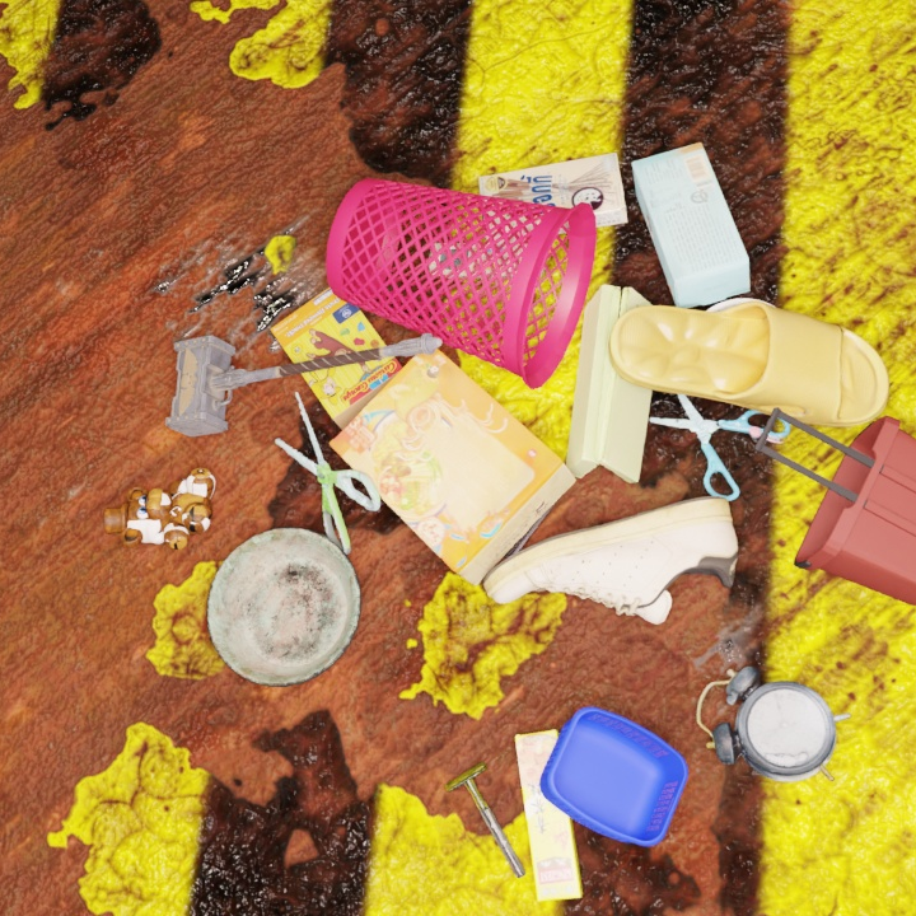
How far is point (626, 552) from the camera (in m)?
1.048
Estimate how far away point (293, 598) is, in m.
1.139
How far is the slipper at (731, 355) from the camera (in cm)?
108.3
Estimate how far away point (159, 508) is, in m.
1.165
